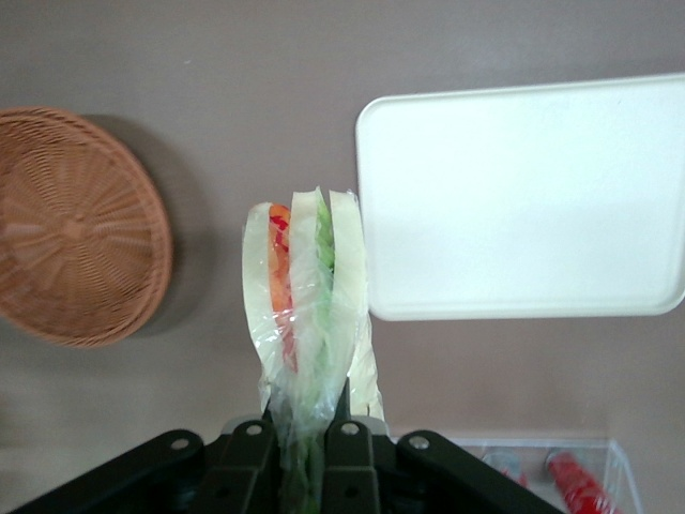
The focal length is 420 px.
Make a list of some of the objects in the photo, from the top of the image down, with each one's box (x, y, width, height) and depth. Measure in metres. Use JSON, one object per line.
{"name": "white rectangular tray", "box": [356, 75, 329, 245], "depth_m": 0.477}
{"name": "brown wicker basket", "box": [0, 107, 172, 240], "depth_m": 0.537}
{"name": "clear plastic container", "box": [452, 439, 192, 75], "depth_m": 0.566}
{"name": "red bottle", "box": [547, 452, 74, 62], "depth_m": 0.491}

